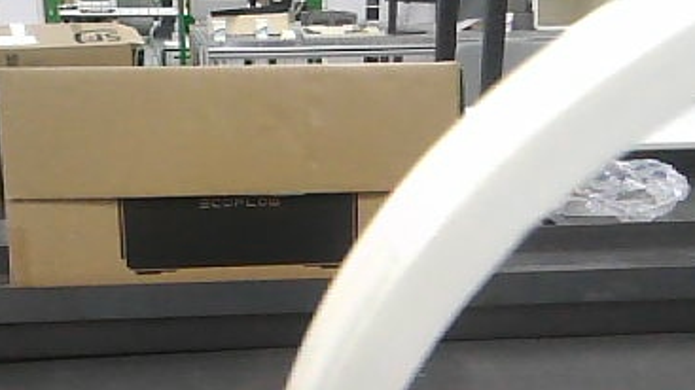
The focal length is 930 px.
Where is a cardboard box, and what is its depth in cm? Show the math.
Pixel: (256, 169)
Endpoints: (228, 66), (231, 278)
Span in the image = sqrt((231 - 228)**2 + (278 - 66)**2) = 212 px
Real span ~ 21.7 cm
Depth = focal length * real span / span in the image = 930 * 21.7 / 212 = 95.2 cm
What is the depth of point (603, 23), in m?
0.081
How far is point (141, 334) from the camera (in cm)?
96.7
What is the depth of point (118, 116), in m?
0.926
